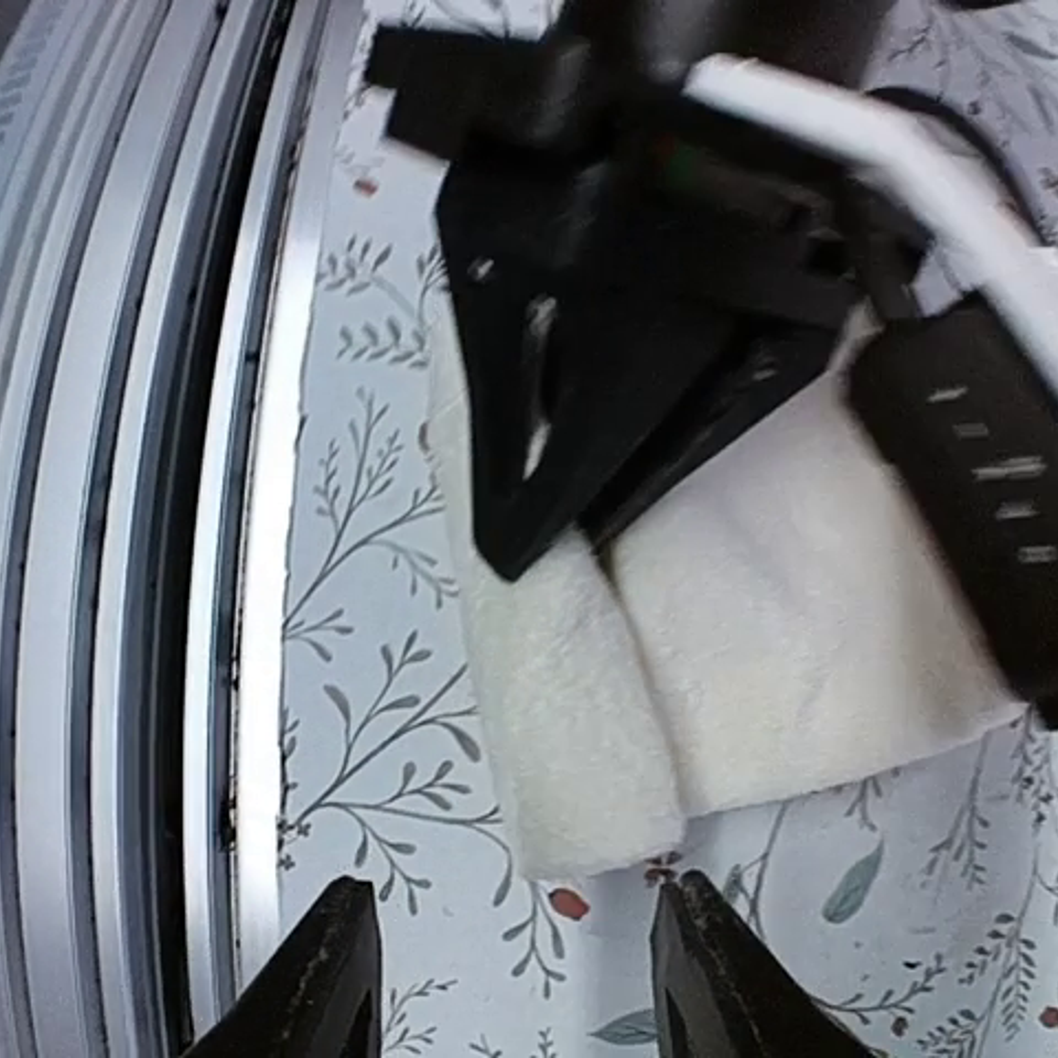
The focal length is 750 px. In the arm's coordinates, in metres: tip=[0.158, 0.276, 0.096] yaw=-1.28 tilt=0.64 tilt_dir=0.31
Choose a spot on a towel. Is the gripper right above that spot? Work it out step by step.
Towel: pixel (770, 640)
Where the gripper would land: (520, 823)
Error right in the image ~ 0.060 m
Error up in the image ~ 0.039 m
Image right, in the arm's axes = (cos(yaw), sin(yaw)) = (cos(-1.28), sin(-1.28)) = (0.287, -0.958)
Image up, in the arm's axes = (-sin(yaw), cos(yaw)) = (0.958, 0.287)
Move = error right * image right + error up * image up = 0.060 * (0.287, -0.958) + 0.039 * (0.958, 0.287) = (0.055, -0.046) m
New position = tip + move = (0.158, 0.276) + (0.055, -0.046) = (0.213, 0.230) m
Length of the move = sqrt(0.055**2 + (-0.046)**2) = 0.072 m
Lined up (within 0.02 m)? 0.072 >= 0.02, so no
